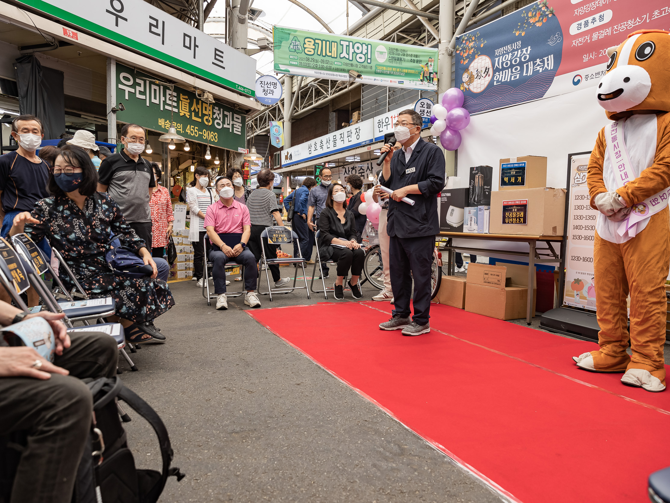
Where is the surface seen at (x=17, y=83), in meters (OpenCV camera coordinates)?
(-4.87, -2.57, 6.39)

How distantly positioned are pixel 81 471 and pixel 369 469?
3.35 feet

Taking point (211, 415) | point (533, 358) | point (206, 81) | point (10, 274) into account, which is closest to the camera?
point (10, 274)

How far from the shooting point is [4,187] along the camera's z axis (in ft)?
10.7

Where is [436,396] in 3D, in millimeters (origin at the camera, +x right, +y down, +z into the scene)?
(557, 795, 2313)

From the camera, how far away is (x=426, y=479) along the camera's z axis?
1571 mm

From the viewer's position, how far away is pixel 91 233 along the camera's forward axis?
106 inches

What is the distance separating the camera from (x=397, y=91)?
12.1 metres

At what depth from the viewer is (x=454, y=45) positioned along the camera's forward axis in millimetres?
7065

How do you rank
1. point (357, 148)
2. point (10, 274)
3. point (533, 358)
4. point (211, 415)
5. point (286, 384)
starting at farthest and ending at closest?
1. point (357, 148)
2. point (533, 358)
3. point (286, 384)
4. point (211, 415)
5. point (10, 274)

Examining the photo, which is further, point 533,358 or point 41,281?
point 533,358

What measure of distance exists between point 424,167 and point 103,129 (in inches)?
348

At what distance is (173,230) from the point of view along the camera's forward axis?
21.3 ft

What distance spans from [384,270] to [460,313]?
1.02 meters

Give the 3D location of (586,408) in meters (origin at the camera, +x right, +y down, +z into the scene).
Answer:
(1.30, 0.81, 2.20)

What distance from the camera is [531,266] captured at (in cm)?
397

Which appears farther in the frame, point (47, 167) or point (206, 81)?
point (206, 81)

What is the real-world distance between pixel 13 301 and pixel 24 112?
517 cm

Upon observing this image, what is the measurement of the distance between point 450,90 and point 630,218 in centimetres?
391

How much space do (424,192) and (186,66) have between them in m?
5.86

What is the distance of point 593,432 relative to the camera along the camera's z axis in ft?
6.37

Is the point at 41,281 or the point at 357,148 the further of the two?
the point at 357,148

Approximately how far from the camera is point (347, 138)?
12497 mm
